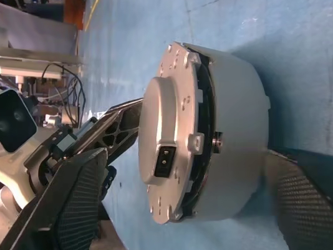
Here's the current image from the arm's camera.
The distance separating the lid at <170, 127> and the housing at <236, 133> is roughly 0.025 metres.
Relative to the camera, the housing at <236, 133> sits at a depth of 0.091 metres.
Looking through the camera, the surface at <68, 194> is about 0.066 metres away.
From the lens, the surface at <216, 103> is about 0.090 metres away.
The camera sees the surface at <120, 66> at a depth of 0.371 metres.
